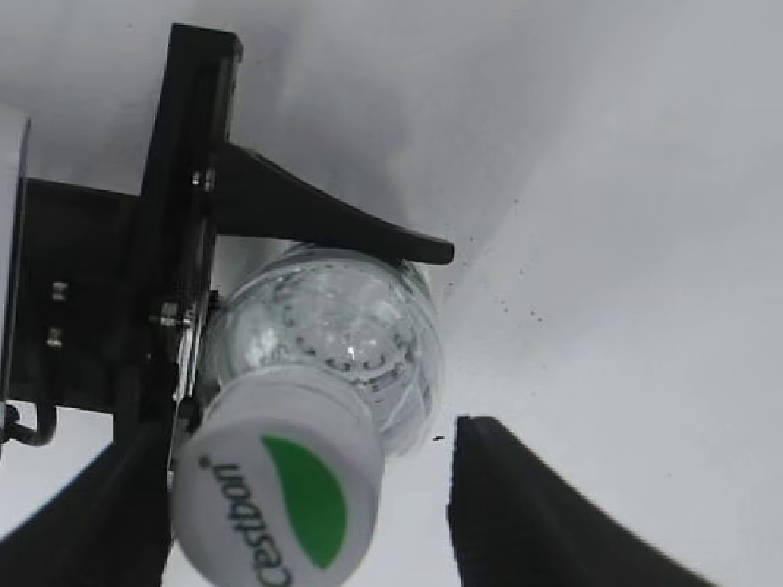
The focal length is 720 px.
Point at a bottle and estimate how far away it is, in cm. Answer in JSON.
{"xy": [287, 435], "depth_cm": 10.6}
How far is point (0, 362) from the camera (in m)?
0.141
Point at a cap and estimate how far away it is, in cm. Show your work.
Position in the image: (280, 469)
Endpoints: (174, 469), (378, 500)
Span in the image = √((378 − 174)² + (500 − 469)²) = 206 px
True span ≈ 3.2 cm
Depth = focal length × true span / span in the image = 720 × 3.2 / 206 = 11.2 cm
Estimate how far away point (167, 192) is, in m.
0.199
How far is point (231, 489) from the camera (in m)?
0.108
